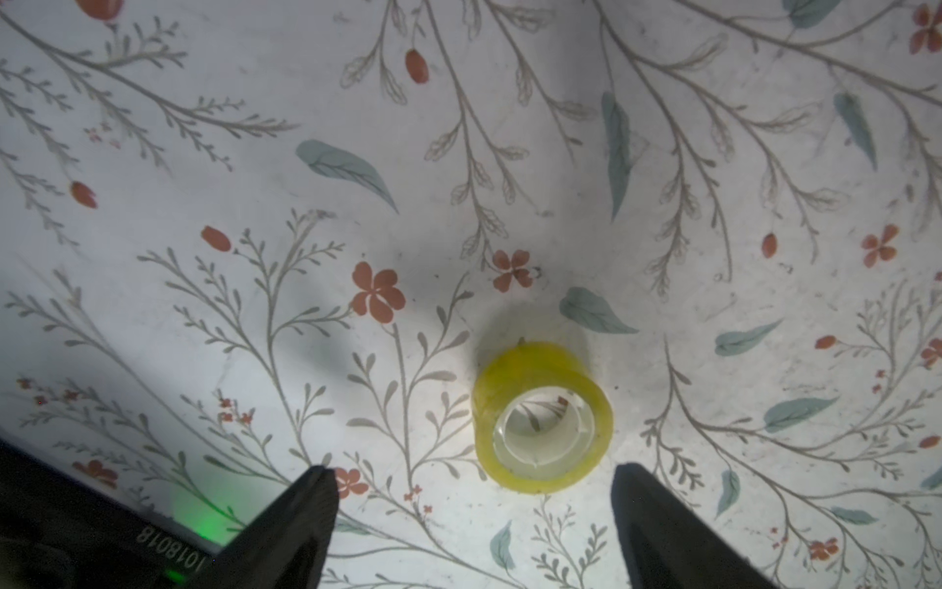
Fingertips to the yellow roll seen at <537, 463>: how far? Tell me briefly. From the end effector fingertips to the yellow roll seen at <537, 463> it is 3.4 cm.
